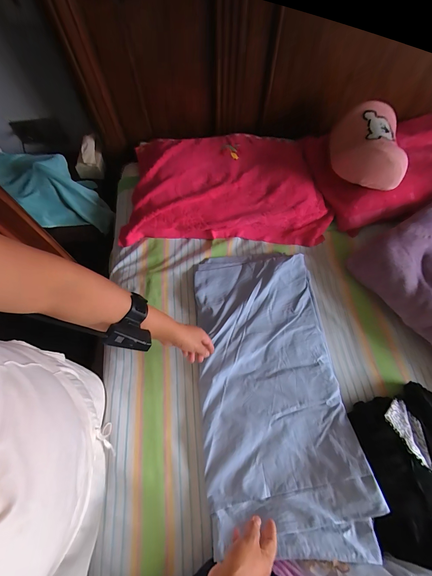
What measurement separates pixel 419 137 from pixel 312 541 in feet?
3.97

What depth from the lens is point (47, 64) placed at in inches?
28.66

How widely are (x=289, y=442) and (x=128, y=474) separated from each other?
0.38 metres

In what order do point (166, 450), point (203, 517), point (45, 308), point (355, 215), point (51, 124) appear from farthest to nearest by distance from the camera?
point (51, 124) → point (355, 215) → point (166, 450) → point (203, 517) → point (45, 308)

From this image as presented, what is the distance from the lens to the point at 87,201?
33.90 inches

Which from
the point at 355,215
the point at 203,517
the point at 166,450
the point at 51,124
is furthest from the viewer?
the point at 51,124

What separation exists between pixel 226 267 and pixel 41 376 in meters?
0.52

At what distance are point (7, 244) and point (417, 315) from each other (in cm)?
81.9

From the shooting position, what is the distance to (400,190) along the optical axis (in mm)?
756

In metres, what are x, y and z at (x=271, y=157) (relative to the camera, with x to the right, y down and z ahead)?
(0.190, -0.447, 0.850)

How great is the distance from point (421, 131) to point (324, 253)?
0.59 m

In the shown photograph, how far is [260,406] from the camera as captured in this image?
0.59 metres

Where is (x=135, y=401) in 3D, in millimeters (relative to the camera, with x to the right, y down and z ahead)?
(-205, 290, 636)

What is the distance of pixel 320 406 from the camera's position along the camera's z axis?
1.908ft

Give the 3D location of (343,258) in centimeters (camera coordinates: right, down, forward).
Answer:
(39.7, -9.3, 77.3)

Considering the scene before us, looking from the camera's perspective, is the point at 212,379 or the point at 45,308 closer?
the point at 45,308

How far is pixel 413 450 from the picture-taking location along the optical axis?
1.641 feet

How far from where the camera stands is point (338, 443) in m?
0.54

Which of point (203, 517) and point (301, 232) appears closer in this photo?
point (203, 517)

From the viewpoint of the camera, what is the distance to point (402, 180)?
74.7 centimetres

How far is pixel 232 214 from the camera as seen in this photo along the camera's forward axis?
0.79m

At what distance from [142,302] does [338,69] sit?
35.64 inches
